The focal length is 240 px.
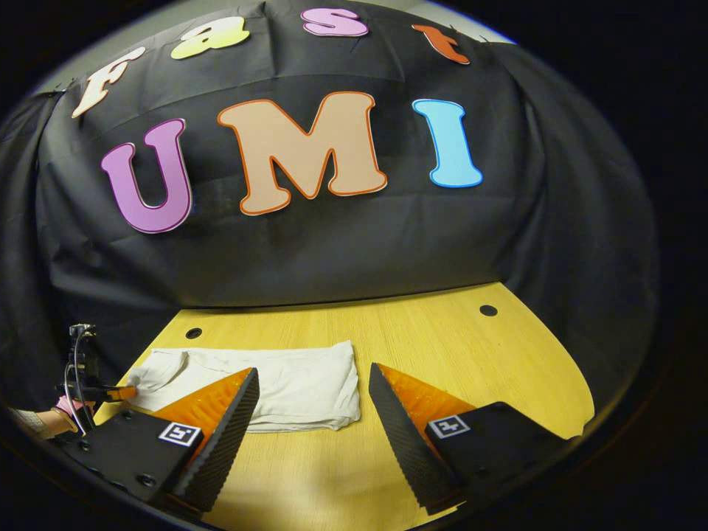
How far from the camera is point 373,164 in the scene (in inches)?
19.69

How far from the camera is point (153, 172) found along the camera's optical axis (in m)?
0.385

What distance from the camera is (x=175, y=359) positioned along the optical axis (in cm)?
42.2

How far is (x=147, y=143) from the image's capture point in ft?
1.106

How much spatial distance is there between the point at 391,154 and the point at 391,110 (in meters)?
0.131

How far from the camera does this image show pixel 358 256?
0.609 meters

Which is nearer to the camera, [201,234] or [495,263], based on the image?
[201,234]

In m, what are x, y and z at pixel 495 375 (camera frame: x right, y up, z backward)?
(0.340, -0.272, -0.415)

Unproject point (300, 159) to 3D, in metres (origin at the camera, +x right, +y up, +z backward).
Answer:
(-0.107, 0.265, -0.465)

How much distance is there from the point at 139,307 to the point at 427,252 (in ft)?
3.100

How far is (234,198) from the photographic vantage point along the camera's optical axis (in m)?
0.477

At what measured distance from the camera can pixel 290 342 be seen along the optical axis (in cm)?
55.2

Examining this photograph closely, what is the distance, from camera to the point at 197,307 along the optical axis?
0.658 metres

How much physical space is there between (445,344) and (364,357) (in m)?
0.206

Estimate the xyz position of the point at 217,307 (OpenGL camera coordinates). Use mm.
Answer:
(-445, -160, -678)

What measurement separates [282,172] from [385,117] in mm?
287

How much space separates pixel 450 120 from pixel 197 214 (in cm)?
70.7

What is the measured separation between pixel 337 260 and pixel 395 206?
0.214m

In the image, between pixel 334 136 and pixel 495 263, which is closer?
pixel 334 136

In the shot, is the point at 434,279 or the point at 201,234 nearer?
the point at 201,234

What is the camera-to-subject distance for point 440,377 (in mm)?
439
